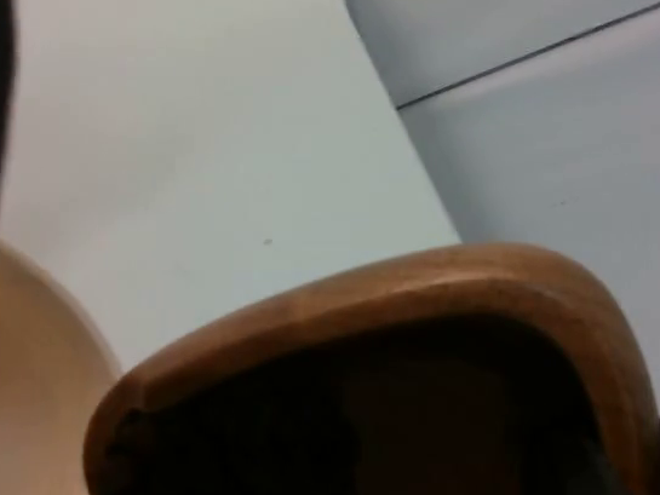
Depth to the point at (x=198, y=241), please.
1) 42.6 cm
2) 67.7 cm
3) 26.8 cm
1)
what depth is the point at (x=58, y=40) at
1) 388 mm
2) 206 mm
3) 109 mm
1)
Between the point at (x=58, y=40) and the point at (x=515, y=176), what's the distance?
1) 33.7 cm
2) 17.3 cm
1)
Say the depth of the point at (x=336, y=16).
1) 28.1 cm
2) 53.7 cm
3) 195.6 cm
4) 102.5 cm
2)
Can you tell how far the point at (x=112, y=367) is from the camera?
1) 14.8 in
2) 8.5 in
1)
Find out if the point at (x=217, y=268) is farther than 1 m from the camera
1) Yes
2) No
2)
